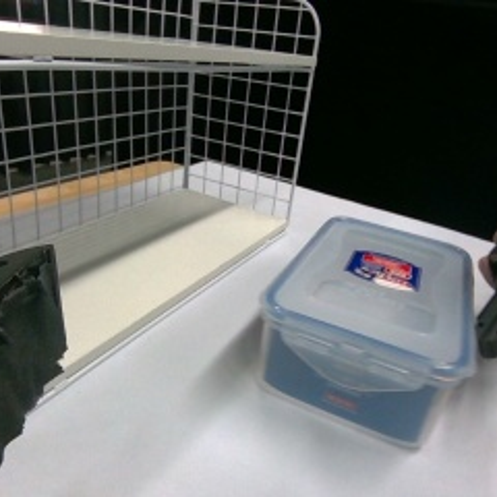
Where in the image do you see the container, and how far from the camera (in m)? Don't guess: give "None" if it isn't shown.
x=365, y=319, 0.270 metres
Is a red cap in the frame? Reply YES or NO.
NO
